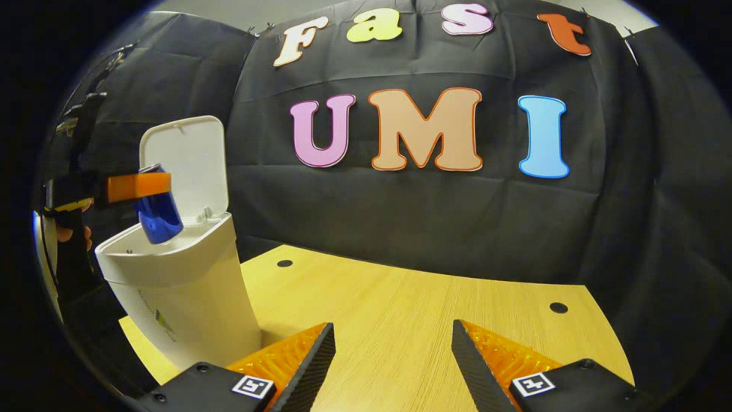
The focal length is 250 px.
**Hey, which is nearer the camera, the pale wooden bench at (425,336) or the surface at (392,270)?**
the pale wooden bench at (425,336)

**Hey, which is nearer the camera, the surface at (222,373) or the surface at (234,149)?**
the surface at (222,373)

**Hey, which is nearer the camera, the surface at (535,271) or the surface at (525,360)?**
the surface at (525,360)

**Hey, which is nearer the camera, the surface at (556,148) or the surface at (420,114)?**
the surface at (556,148)

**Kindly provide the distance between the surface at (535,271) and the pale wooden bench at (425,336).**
44.5 cm

